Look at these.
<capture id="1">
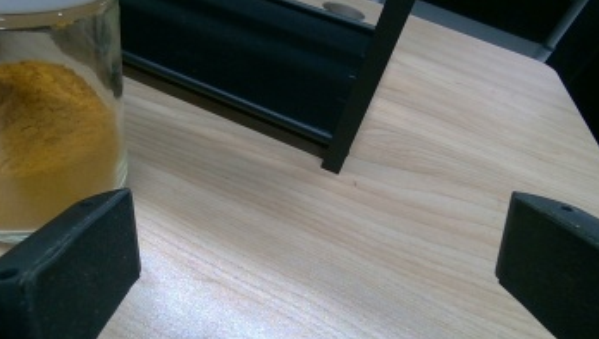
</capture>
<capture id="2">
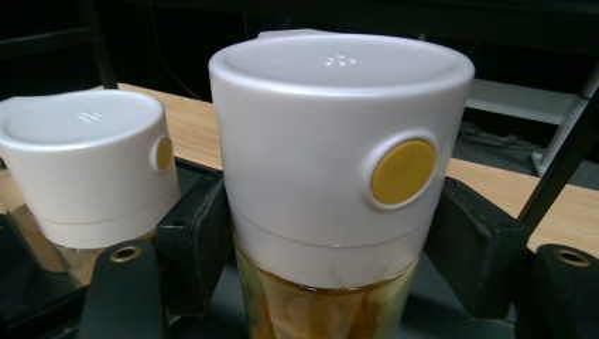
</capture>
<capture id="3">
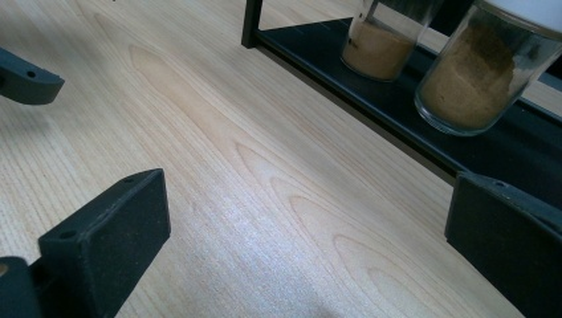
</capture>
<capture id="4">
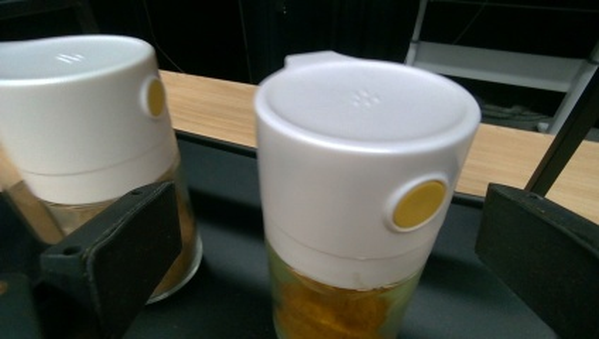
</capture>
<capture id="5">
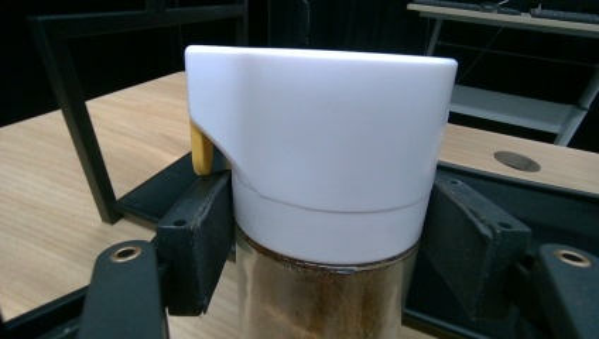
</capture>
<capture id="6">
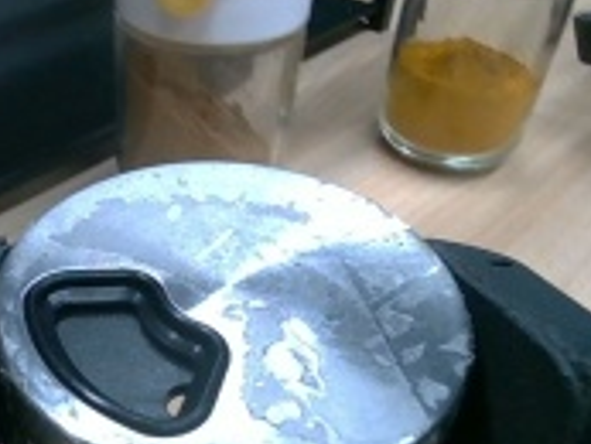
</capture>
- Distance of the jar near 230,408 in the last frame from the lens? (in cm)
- It's about 7.4 centimeters away.
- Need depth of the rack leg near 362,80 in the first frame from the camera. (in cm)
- Roughly 13.8 centimeters.
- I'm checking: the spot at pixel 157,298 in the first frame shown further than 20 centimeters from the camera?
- No.
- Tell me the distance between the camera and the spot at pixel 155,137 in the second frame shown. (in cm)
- Close to 10.5 centimeters.
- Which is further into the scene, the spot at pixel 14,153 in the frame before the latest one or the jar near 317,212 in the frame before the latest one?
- The more distant is the spot at pixel 14,153 in the frame before the latest one.
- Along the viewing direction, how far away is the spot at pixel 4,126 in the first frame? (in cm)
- Roughly 7.9 centimeters from the viewpoint.
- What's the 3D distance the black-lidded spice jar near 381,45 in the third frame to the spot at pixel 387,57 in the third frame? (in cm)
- I get 0.6 centimeters.
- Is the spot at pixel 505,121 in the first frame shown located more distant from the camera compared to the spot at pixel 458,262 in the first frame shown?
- Yes.
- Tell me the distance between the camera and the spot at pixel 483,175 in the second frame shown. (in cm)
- It's about 32.1 centimeters away.
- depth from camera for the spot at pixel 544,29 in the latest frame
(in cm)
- The camera is 27.7 centimeters from the spot at pixel 544,29 in the latest frame.
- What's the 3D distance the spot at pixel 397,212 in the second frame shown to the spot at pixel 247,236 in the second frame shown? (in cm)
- Just about 3.4 centimeters.
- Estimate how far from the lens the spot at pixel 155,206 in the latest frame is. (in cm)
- It's roughly 10.0 centimeters from the lens.
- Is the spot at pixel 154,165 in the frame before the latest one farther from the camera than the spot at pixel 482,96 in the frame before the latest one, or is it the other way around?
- It's the spot at pixel 482,96 in the frame before the latest one.
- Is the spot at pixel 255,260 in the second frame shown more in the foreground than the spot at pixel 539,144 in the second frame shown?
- Yes.
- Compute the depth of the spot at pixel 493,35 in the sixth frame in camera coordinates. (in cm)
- Estimated at 27.6 centimeters.
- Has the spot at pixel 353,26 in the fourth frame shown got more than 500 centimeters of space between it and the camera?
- No.
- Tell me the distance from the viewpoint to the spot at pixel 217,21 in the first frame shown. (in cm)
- It's 24.1 centimeters away.
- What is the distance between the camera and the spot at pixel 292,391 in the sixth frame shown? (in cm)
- The spot at pixel 292,391 in the sixth frame shown sits about 7.7 centimeters away.
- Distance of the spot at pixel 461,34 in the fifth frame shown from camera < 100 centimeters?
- No.
